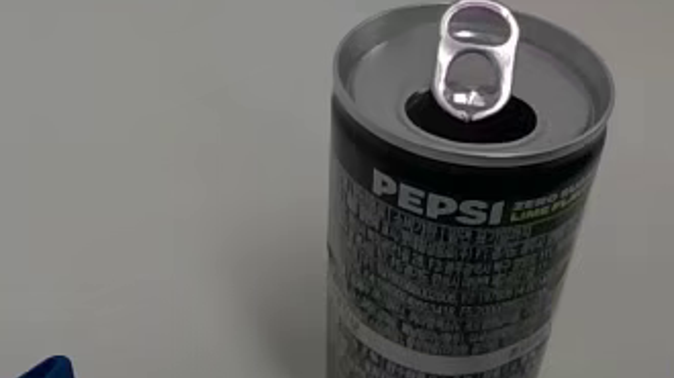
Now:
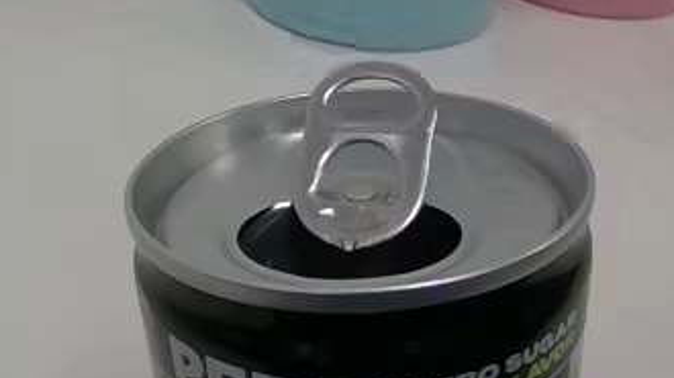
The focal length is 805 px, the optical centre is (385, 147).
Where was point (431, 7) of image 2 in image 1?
out of view
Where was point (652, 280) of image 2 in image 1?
hidden
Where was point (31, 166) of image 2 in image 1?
[35, 27]
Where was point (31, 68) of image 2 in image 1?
out of view
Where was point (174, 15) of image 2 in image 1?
out of view
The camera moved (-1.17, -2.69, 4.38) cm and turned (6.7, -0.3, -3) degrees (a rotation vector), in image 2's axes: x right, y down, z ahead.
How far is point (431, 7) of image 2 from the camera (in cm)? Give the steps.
Match in image 1: out of view, so can't triangulate
Depth by eye ~ 43.2 cm
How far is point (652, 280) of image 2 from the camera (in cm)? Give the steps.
Match in image 1: hidden, so can't triangulate
Depth by eye ~ 28.0 cm
